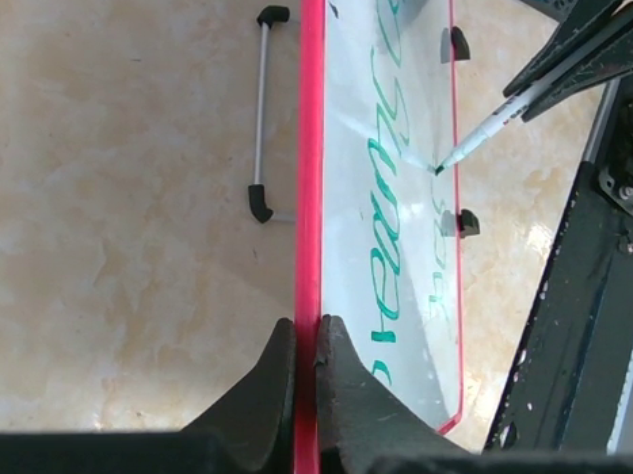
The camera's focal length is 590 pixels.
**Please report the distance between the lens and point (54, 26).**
The camera is 35.4 centimeters from point (54, 26).

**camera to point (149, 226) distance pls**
Close to 35.7 centimeters.

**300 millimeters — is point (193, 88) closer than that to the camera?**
nope

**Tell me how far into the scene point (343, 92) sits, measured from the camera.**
About 17.3 centimeters.

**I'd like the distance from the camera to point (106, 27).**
The camera is 36.9 centimeters from point (106, 27).

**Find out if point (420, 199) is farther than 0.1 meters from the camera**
yep

